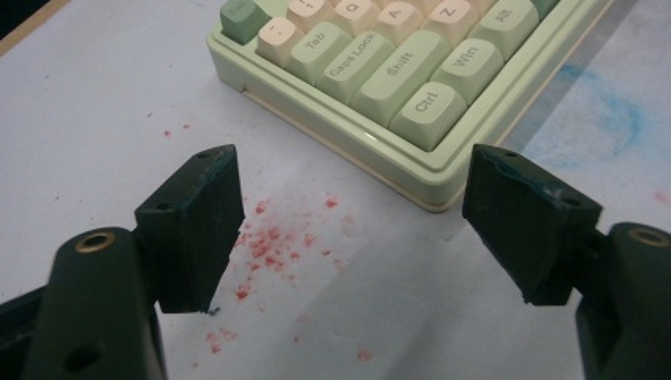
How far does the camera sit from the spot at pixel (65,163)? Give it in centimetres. 20.3
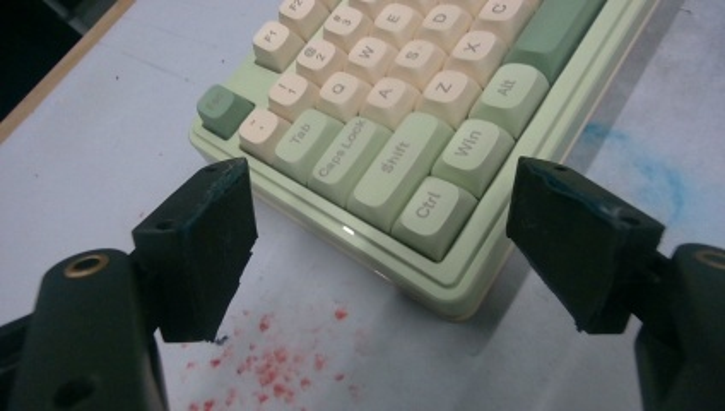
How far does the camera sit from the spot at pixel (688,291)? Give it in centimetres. 6.1
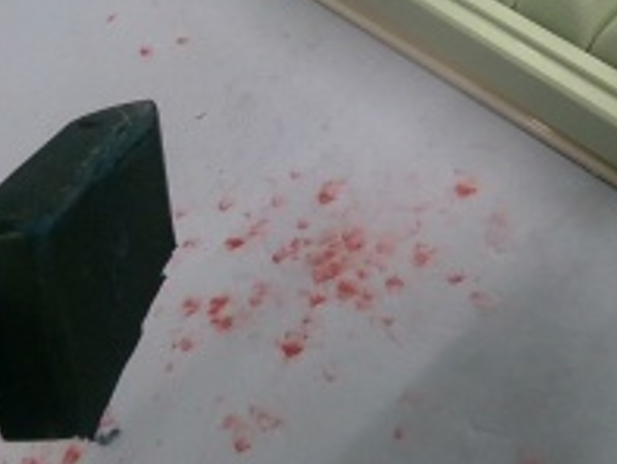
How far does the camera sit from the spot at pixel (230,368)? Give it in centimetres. 14.9
